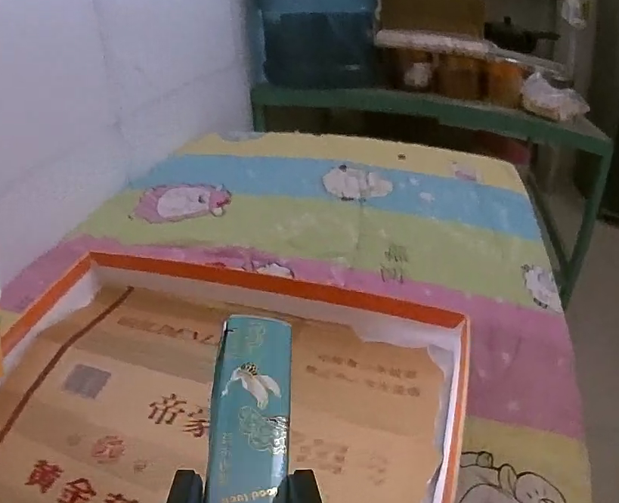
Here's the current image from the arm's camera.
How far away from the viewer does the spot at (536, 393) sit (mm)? 277 millimetres
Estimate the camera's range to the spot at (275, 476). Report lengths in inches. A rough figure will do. 4 inches
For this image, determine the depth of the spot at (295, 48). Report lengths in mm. 1008 millimetres
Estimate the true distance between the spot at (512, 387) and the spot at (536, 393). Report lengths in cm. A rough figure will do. 2 centimetres
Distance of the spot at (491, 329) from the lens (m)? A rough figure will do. 0.33 metres
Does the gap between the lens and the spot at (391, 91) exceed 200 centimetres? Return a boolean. false
